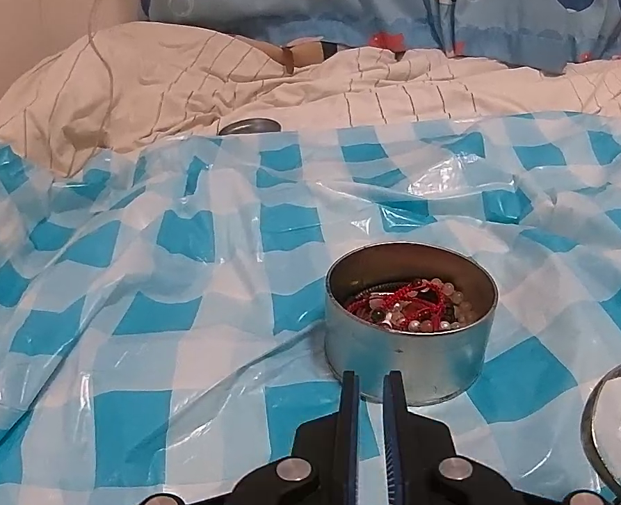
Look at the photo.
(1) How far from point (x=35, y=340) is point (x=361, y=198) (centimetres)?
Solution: Approximately 30.8 centimetres.
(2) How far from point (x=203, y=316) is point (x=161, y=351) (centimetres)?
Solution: Approximately 5.0 centimetres.
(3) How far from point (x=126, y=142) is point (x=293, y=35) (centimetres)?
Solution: Approximately 50.7 centimetres.
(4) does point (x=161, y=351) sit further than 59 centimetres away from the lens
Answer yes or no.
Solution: No.
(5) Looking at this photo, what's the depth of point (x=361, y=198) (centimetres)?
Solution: Approximately 40.8 centimetres.
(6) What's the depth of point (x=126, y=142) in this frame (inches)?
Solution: Approximately 27.8 inches.
